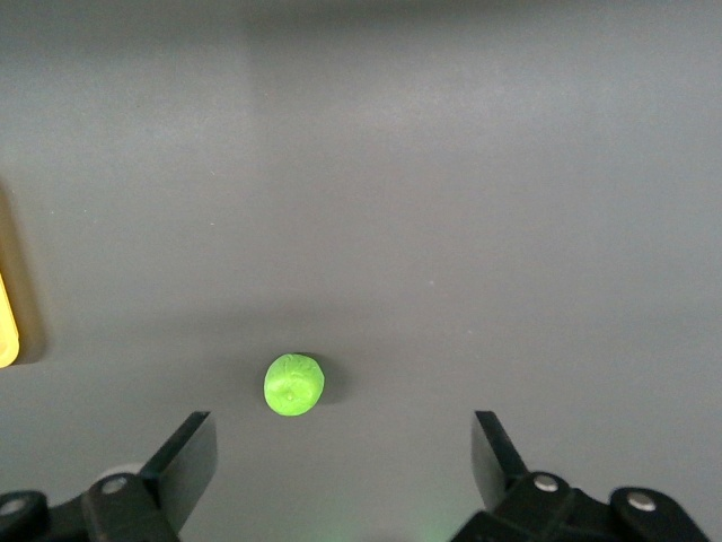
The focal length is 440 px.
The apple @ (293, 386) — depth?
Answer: 539 millimetres
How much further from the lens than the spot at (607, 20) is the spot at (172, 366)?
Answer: 103 millimetres
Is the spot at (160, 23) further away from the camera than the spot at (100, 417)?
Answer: no
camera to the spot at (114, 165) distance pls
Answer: 539 millimetres
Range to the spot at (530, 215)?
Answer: 549 millimetres
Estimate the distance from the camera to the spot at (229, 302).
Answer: 578 millimetres
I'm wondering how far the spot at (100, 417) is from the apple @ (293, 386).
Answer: 308 millimetres
